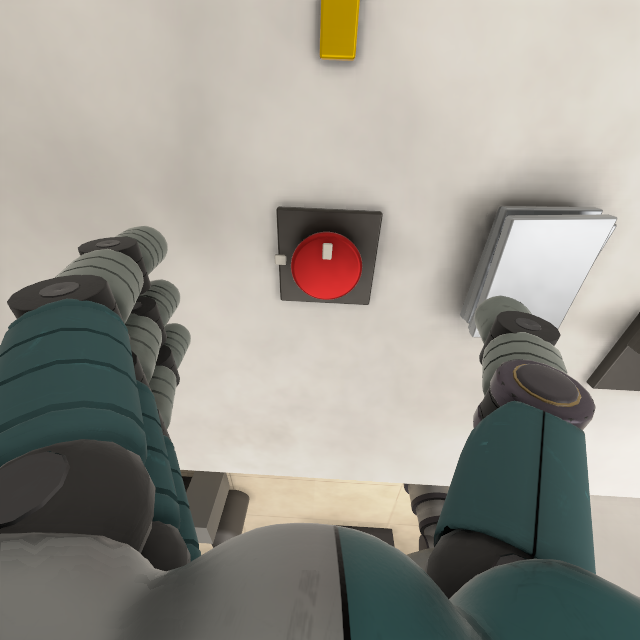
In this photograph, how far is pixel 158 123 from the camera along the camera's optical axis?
22.0cm

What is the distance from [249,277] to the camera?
11.37 inches

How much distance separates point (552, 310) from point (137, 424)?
0.308 m

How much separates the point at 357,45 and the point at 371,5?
0.020 meters

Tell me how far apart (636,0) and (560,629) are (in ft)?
1.040

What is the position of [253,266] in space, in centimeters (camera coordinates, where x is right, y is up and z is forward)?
(-6.6, 5.3, 28.2)

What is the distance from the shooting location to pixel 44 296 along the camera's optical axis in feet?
0.318

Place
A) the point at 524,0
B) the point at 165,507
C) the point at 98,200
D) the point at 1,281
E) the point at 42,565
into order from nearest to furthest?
the point at 42,565
the point at 165,507
the point at 524,0
the point at 98,200
the point at 1,281

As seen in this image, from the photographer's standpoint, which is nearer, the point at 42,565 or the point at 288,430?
the point at 42,565

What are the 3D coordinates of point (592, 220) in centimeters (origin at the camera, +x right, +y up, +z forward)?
(19.8, 7.2, 20.8)

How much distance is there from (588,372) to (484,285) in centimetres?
21.8

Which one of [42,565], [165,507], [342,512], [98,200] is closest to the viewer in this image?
[42,565]

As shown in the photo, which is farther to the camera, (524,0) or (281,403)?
(281,403)

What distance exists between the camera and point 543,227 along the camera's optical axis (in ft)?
0.696

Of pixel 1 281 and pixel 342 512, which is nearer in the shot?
pixel 1 281

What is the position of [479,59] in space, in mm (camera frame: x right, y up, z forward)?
(107, 175, 192)

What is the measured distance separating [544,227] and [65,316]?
28.2cm

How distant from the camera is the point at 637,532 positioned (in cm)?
93.1

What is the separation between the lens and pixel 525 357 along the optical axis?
13.5 cm

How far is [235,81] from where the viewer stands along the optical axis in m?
0.204

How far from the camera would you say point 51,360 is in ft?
0.229

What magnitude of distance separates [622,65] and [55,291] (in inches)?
13.66

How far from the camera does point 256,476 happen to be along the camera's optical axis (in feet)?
6.544
